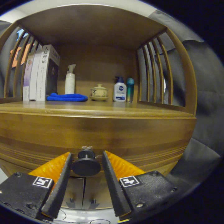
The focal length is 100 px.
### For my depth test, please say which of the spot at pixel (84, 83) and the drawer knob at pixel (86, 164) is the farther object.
spot at pixel (84, 83)

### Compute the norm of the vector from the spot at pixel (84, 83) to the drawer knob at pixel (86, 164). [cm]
43.0

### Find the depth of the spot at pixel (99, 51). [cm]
44.4

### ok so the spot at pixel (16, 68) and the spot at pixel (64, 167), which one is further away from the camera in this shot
spot at pixel (16, 68)

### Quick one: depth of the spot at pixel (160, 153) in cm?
18.5

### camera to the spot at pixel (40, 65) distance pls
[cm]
25.6

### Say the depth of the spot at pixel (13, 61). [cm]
17.4

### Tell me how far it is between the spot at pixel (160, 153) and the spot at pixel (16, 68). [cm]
52.5

